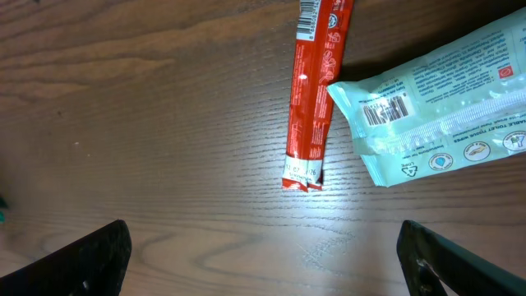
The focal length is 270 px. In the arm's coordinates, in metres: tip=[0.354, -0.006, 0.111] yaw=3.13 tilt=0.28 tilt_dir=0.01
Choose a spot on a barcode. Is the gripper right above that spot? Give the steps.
Barcode: pixel (389, 110)
Going straight down, the gripper lands at: (304, 133)
Gap right in the picture ≈ 0.050 m
Gap up in the picture ≈ 0.027 m
Picture right, in the arm's axes = (cos(yaw), sin(yaw)) = (cos(3.13), sin(3.13)) = (-1.000, 0.012)
Picture up, in the arm's axes = (-sin(yaw), cos(yaw)) = (-0.012, -1.000)
Move = gap right * picture right + gap up * picture up = 0.050 * (-1.000, 0.012) + 0.027 * (-0.012, -1.000) = (-0.050, -0.026) m
New position = tip + move = (0.354, -0.006) + (-0.050, -0.026) = (0.304, -0.032) m
Distance to move = sqrt((-0.050)^2 + (-0.026)^2) = 0.056 m
Lined up (within 0.02 m)? 0.056 >= 0.02, so no
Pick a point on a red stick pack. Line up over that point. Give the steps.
Red stick pack: pixel (325, 13)
Going straight down, the gripper lands at: (304, 133)
Gap right in the picture ≈ 0.007 m
Gap up in the picture ≈ 0.077 m
Picture right, in the arm's axes = (cos(yaw), sin(yaw)) = (cos(3.13), sin(3.13)) = (-1.000, 0.012)
Picture up, in the arm's axes = (-sin(yaw), cos(yaw)) = (-0.012, -1.000)
Move = gap right * picture right + gap up * picture up = 0.007 * (-1.000, 0.012) + 0.077 * (-0.012, -1.000) = (-0.008, -0.077) m
New position = tip + move = (0.354, -0.006) + (-0.008, -0.077) = (0.346, -0.083) m
Distance to move = sqrt((-0.008)^2 + (-0.077)^2) = 0.077 m
Lined up already (within 0.02 m)? 0.077 >= 0.02, so no
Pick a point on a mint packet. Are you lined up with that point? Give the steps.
Mint packet: pixel (436, 113)
Going straight down, the gripper lands at: (304, 133)
Gap right in the picture ≈ 0.074 m
Gap up in the picture ≈ 0.027 m
Picture right, in the arm's axes = (cos(yaw), sin(yaw)) = (cos(3.13), sin(3.13)) = (-1.000, 0.012)
Picture up, in the arm's axes = (-sin(yaw), cos(yaw)) = (-0.012, -1.000)
Move = gap right * picture right + gap up * picture up = 0.074 * (-1.000, 0.012) + 0.027 * (-0.012, -1.000) = (-0.074, -0.026) m
New position = tip + move = (0.354, -0.006) + (-0.074, -0.026) = (0.280, -0.032) m
Distance to move = sqrt((-0.074)^2 + (-0.026)^2) = 0.078 m
Lined up (within 0.02 m)? 0.078 >= 0.02, so no
